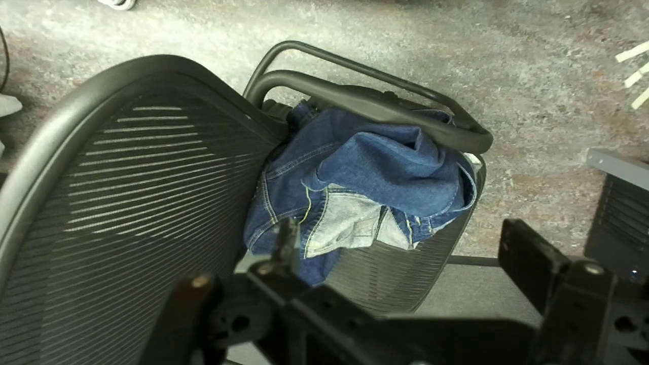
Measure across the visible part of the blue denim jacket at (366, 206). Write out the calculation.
Real size ≈ 31.2 cm
Opposite edges: (273, 160), (428, 237)
Size in the image = √((428 − 273)² + (237 − 160)²) = 173 px
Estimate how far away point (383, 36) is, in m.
1.088
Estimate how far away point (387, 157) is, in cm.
52.2
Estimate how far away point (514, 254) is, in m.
0.149
